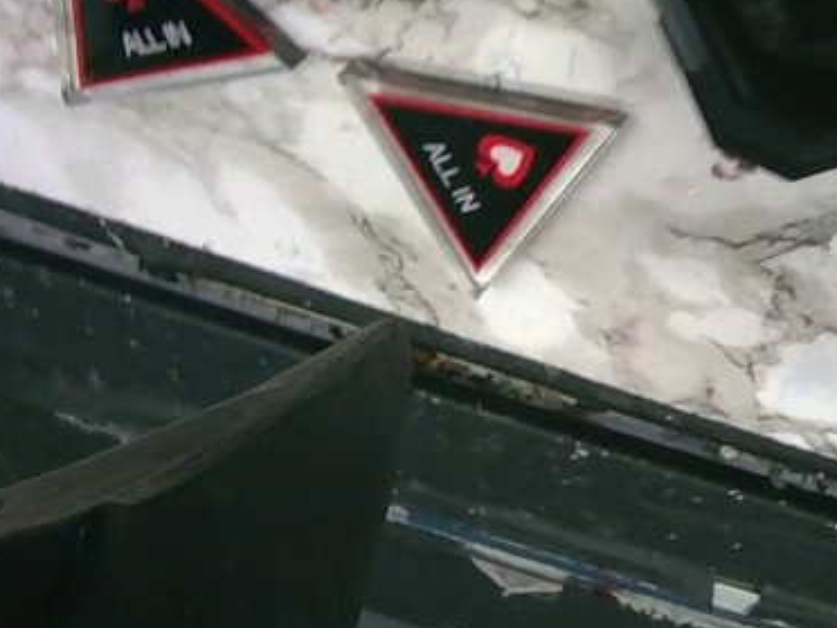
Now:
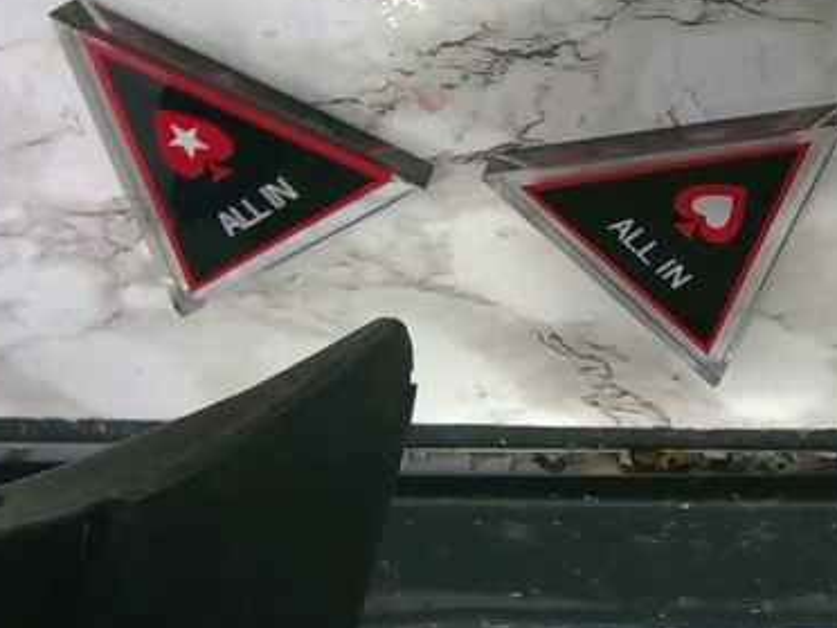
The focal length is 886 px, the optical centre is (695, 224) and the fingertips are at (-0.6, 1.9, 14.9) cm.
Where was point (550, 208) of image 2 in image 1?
[385, 117]
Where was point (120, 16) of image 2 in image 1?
out of view
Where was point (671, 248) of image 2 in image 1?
[468, 178]
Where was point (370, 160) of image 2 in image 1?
[256, 34]
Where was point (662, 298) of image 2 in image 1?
[453, 216]
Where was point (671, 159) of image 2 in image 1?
[484, 110]
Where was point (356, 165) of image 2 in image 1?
[244, 34]
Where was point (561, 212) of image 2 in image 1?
[392, 123]
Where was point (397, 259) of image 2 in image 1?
[257, 119]
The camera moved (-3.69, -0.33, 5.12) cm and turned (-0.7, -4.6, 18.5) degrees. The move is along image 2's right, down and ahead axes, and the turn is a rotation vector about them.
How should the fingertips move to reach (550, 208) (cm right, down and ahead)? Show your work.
Same point in image 1: (385, 117)
Lens distortion: small
Corrected for the turn = (385, 117) rotated by (0.7, 4.6, -18.5) degrees = (442, 199)
Parallax in x = 442 - 550 = -108 px
Pixels from centre = 442 - 695 = -253 px
Depth = (focal length * move right - pixels from centre * move ahead) / parallax = (886 * (-3.69) - (-253) * 5.12) / (-108) = (-3269.34 - (-1295.36)) / (-108) = -1973.98 / (-108) = 18.3 cm
Right of the camera = (x - centre x) * depth / focal length = (550 - 695) * 18.3 / 886 = -3.0 cm
Down from the camera = (y - centre y) * depth / focal length = (208 - 224) * 18.3 / 886 = -0.3 cm
Offset = (right, down, depth) - fingertips = (-3.0, -0.3, 18.3) - (-0.6, 1.9, 14.9) = (-2.4, -2.2, 3.4) cm
Is that point where the fingertips would close? no
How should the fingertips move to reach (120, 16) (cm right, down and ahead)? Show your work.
Same point in image 1: out of view, so can't triangulate
Depth: about 16.2 cm
Right of the camera: about -10.7 cm
Down from the camera: about -3.9 cm
Offset = (right, down, depth) - fingertips = (-10.7, -3.9, 16.2) - (-0.6, 1.9, 14.9) = (-10.1, -5.8, 1.3) cm
Is that point where the fingertips would close? no
